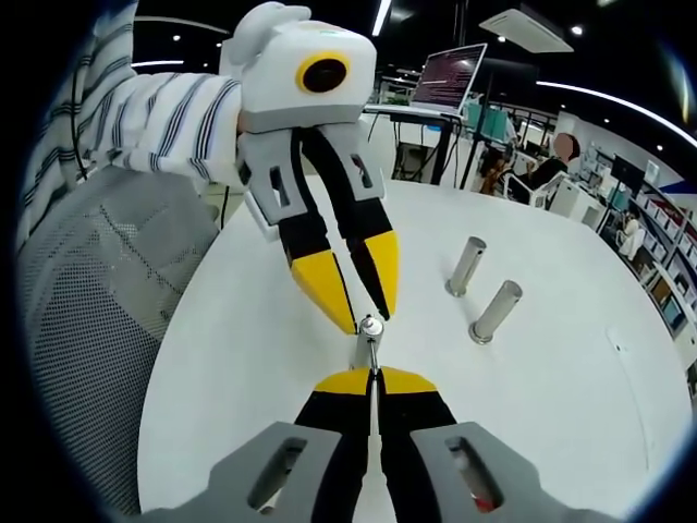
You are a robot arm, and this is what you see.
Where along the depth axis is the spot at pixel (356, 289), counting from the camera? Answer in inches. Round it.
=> 9 in
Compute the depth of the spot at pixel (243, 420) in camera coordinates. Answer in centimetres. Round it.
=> 12 cm
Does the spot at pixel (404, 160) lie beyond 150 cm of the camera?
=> yes
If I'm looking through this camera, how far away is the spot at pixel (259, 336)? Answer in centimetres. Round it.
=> 17 cm
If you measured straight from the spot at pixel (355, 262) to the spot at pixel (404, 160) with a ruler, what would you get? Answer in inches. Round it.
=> 91 in
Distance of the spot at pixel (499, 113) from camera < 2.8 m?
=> yes
